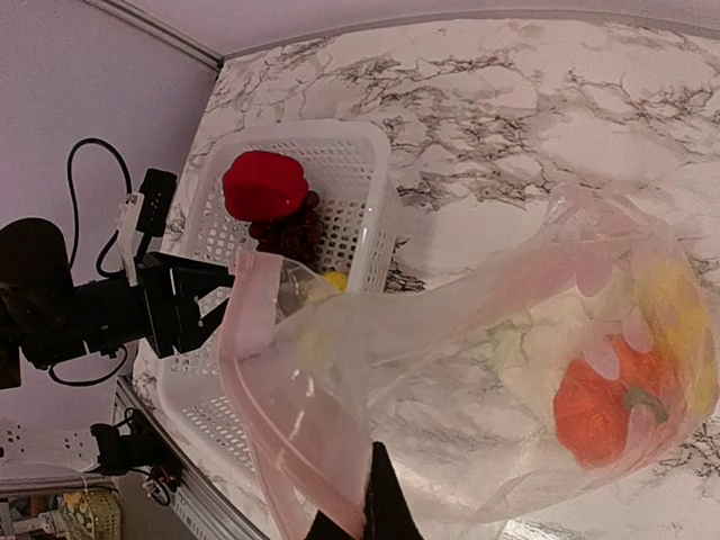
Question: What's the depth to the point at (557,68) in centimeters? Digits only.
Answer: 31.4

Question: More than 10 cm between the camera and the point at (591,181)? (Y/N)
Answer: Y

Question: checking depth order, the point at (551,447) or the point at (123,450) nearer the camera?
Answer: point at (551,447)

Question: Do you think the point at (303,79) or the point at (158,402) is closer to the camera?
Answer: point at (303,79)

Question: What's the camera's distance to the point at (638,473) in centimeters? Digits only.
Answer: 22.2

